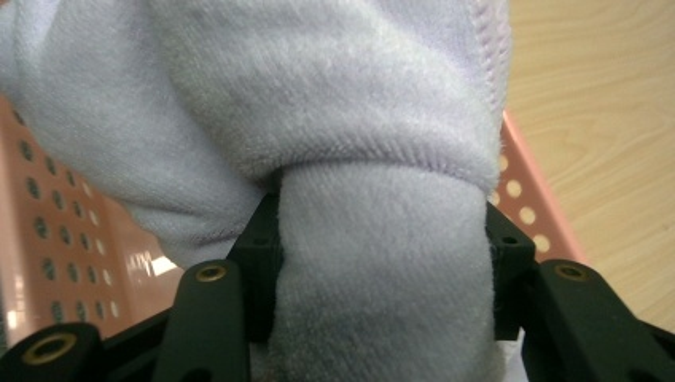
Of the spot at column 604, row 180 and the spot at column 253, row 266, the one in front from the camera's view is the spot at column 253, row 266.
Looking through the camera, the spot at column 331, row 85 is about 0.065 metres away.
The distance from the camera to the spot at column 588, row 237 comes out to 0.273 metres.
Between the spot at column 136, row 166 and the spot at column 623, row 290, the nearer to the camera turns out to be the spot at column 136, row 166.
